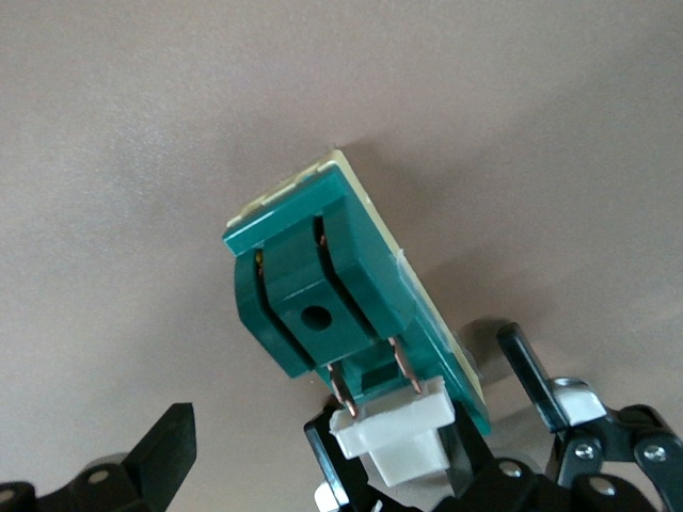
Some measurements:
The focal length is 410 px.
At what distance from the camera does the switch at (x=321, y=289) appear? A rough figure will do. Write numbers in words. Eleven centimetres
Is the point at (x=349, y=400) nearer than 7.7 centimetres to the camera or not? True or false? False
